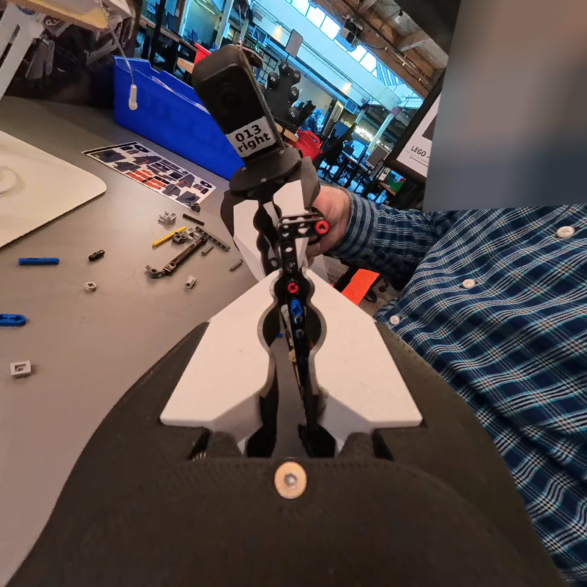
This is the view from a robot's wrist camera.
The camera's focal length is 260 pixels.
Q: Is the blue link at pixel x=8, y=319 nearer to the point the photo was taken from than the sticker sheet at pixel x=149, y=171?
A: yes
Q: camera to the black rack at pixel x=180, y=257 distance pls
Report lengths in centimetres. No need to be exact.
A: 30 centimetres
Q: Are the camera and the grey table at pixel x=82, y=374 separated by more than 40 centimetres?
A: no
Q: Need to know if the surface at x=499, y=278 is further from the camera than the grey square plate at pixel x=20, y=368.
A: yes
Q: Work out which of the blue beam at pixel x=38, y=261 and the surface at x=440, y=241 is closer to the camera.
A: the blue beam at pixel x=38, y=261
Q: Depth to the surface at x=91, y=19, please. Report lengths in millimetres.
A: 258 millimetres
